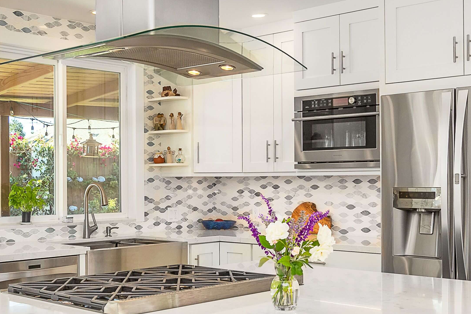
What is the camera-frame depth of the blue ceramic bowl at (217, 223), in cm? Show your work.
Edges: (198, 222), (237, 222)
Actual size across the view: about 31.9 cm
Apparent size = 237 - 198 = 39 px
Focal length: about 700 px
Depth = focal length * actual size / apparent size = 700 * 31.9 / 39 = 572.6 cm
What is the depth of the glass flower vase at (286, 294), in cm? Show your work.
Edges: (281, 273), (281, 310)
Actual size across the view: about 12.0 cm
Apparent size = 310 - 273 = 37 px
Depth = focal length * actual size / apparent size = 700 * 12.0 / 37 = 227.0 cm
